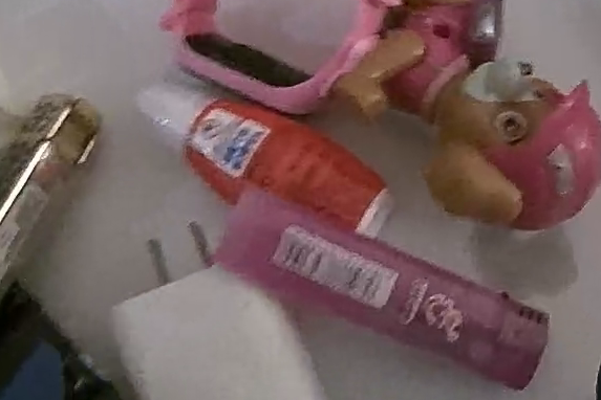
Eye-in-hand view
Q: Should a gripper that must stay clear of the white charger plug avoid moving right from the pink tube, as seen by the camera?
A: No.
Q: Which way in the image should the pink tube be dragged so it ends up nearer the white charger plug, right or left?
A: Left.
